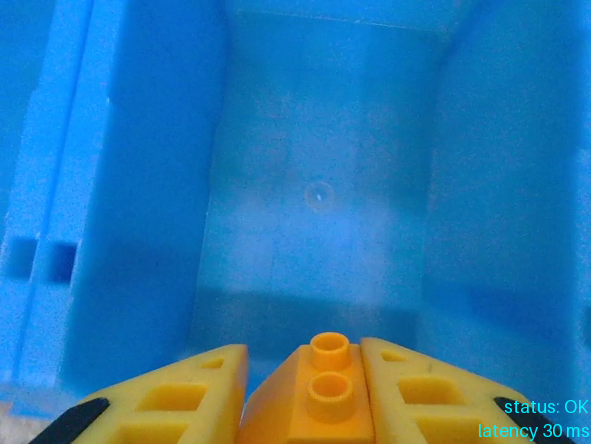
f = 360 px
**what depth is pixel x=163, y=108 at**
roughly 13.5 cm

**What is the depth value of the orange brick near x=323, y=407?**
roughly 6.5 cm

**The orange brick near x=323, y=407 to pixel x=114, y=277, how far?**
roughly 8.0 cm

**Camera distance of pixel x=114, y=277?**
roughly 11.3 cm

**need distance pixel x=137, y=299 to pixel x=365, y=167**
roughly 13.8 cm

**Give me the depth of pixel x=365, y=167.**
roughly 20.8 cm

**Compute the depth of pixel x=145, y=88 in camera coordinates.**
roughly 12.0 cm

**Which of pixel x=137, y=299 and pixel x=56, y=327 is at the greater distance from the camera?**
pixel x=137, y=299

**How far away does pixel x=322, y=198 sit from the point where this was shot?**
roughly 20.6 cm

